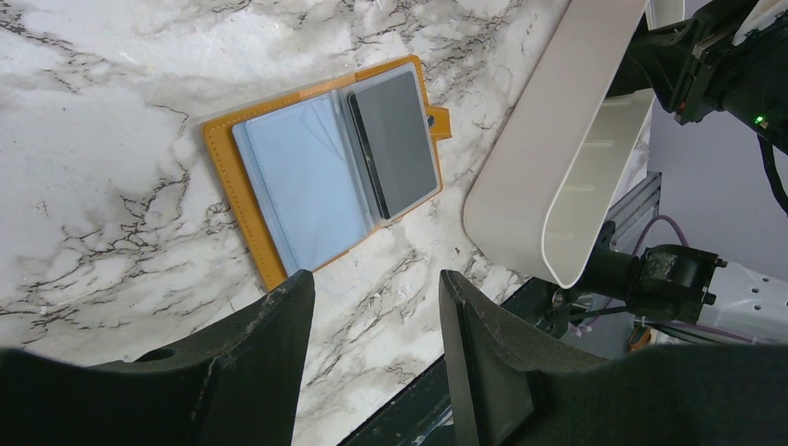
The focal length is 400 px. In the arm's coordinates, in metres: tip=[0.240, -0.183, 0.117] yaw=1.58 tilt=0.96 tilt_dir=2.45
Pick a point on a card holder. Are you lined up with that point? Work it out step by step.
Card holder: pixel (305, 166)
Spot straight below the gripper: (259, 235)
Offset right in the picture ≈ 0.027 m
Offset up in the picture ≈ 0.037 m
Picture right, in the arm's axes = (cos(yaw), sin(yaw)) = (cos(1.58), sin(1.58)) = (-0.009, 1.000)
Picture up, in the arm's axes = (-sin(yaw), cos(yaw)) = (-1.000, -0.009)
Move = offset right · picture right + offset up · picture up = 0.027 · (-0.009, 1.000) + 0.037 · (-1.000, -0.009) = (-0.037, 0.027) m
New position = tip + move = (0.240, -0.183) + (-0.037, 0.027) = (0.203, -0.156) m
Distance to move = √((-0.037)² + 0.027²) = 0.046 m
Lined up (within 0.02 m)? 0.046 ≥ 0.02, so no
